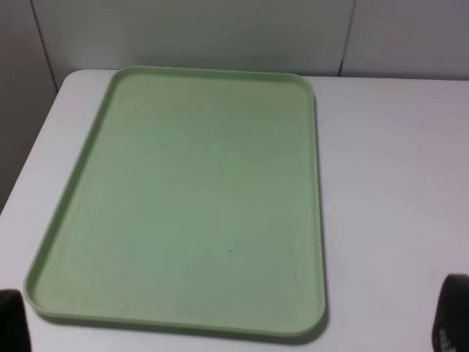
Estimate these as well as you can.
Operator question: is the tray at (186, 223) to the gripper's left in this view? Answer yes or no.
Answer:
yes
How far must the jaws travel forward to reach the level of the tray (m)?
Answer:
0.351m
